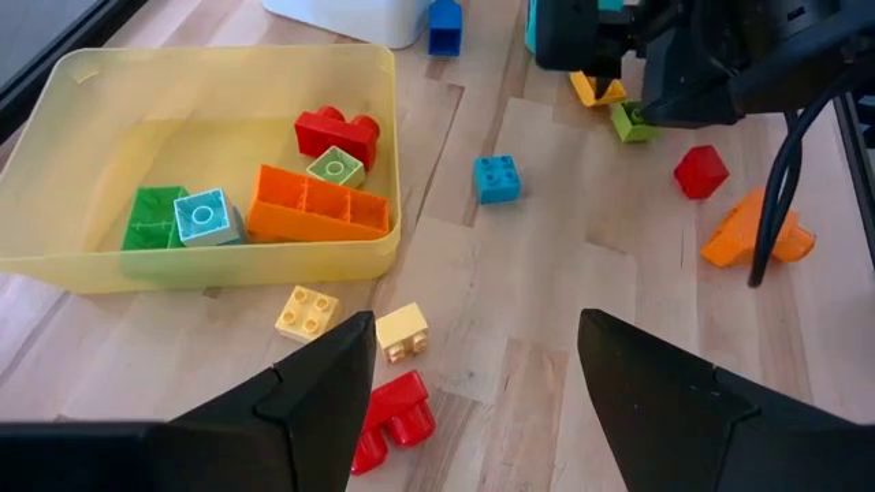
Operator: Image-space vertical direction needed to move the small yellow block at x=402, y=327 onto the yellow bin at x=156, y=116: up or down?
Robot: up
Operator: The yellow bin at x=156, y=116: which way does the red block at x=700, y=171 have to move to get there, right or left?
Robot: left
Operator: Going by the image alone, is the small yellow block at x=402, y=327 on the right or the left of the yellow bin at x=156, y=116?
Robot: right
Operator: From the camera's perspective, does the blue block at x=496, y=178 sit right or left of the hand?
Robot: right
